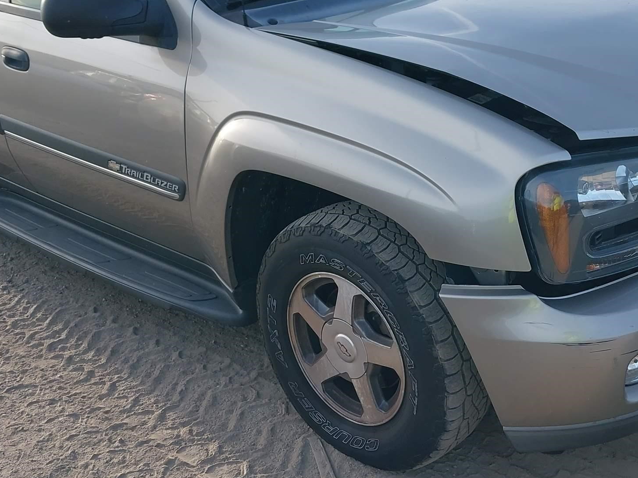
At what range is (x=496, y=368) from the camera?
86.2 inches

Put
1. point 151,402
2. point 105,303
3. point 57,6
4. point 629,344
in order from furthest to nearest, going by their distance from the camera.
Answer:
point 105,303 > point 151,402 > point 57,6 > point 629,344

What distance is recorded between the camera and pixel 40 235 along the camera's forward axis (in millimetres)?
3664

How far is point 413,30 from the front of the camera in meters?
2.44

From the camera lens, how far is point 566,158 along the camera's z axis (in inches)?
80.1

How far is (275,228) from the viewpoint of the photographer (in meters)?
2.92

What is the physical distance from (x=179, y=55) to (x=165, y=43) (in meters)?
0.06

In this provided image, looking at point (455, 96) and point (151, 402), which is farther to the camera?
point (151, 402)

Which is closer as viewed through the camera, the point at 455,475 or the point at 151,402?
the point at 455,475

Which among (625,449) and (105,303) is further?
(105,303)

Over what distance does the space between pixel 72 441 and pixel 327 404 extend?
2.95 ft

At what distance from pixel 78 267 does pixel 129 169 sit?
1.84ft

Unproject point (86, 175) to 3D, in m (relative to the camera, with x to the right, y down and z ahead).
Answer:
(-0.85, -0.24, 3.27)

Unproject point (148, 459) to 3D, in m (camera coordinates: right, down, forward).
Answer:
(-0.54, 0.70, 2.89)

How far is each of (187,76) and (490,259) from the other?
1.16 meters

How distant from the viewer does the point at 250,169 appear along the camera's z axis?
257 centimetres

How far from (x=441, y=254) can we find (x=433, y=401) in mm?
436

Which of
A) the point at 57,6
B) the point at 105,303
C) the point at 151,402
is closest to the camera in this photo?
the point at 57,6

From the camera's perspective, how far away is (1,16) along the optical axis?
3421 mm

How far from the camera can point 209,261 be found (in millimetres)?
2969

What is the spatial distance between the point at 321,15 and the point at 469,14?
46cm

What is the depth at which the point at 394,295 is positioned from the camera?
7.54ft

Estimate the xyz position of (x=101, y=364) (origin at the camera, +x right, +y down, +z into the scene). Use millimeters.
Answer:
(-829, 476, 3442)
